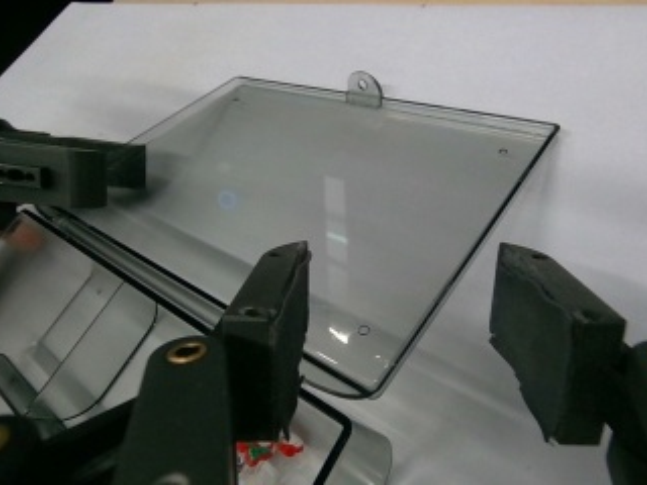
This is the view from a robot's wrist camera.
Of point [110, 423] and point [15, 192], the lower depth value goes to point [110, 423].
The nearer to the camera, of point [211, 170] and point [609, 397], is point [609, 397].
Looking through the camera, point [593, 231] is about 13.4 cm away.
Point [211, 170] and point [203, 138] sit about 2.9 cm from each other.
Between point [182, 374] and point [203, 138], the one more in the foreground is point [182, 374].
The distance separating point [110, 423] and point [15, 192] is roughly 15.7 cm.
